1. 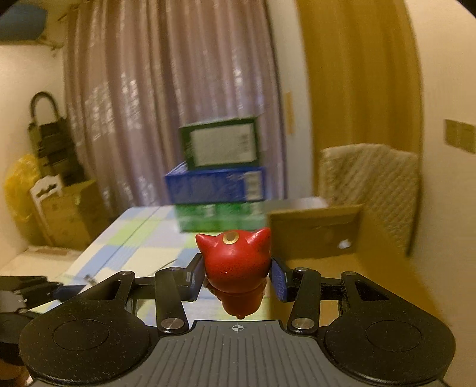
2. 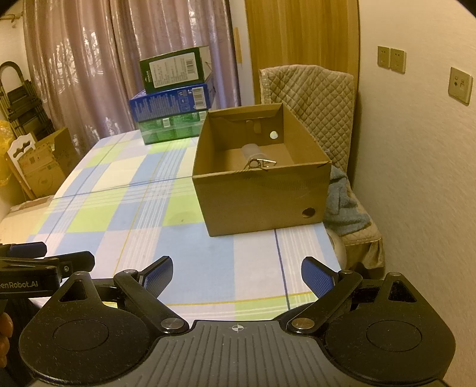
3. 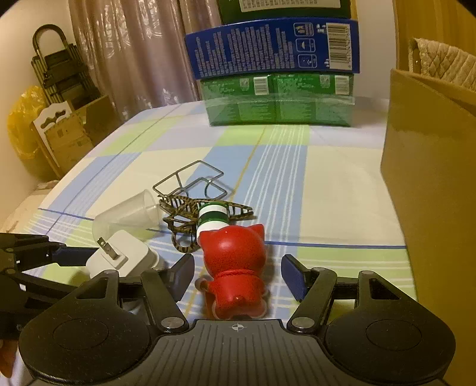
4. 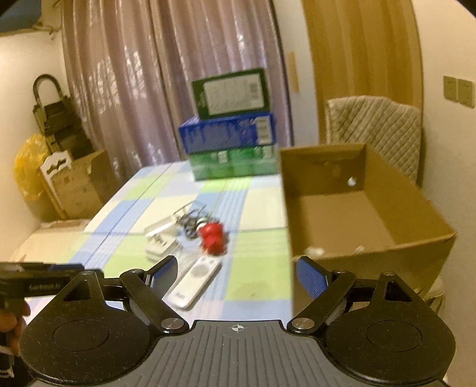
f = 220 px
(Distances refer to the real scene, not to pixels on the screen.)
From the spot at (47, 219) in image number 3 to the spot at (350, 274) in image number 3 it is 450 millimetres.
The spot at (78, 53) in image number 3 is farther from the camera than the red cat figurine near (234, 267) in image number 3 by 1051 millimetres.
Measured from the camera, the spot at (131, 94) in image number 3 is 1420 millimetres away.
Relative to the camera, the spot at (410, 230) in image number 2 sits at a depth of 664 millimetres.
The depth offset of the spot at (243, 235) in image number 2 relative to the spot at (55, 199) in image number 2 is -186 millimetres.
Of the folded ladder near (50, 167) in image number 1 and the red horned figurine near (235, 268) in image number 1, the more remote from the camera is the folded ladder.
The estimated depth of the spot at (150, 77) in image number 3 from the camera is 1309 millimetres.
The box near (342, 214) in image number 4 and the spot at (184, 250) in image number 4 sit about 348 millimetres from each other.
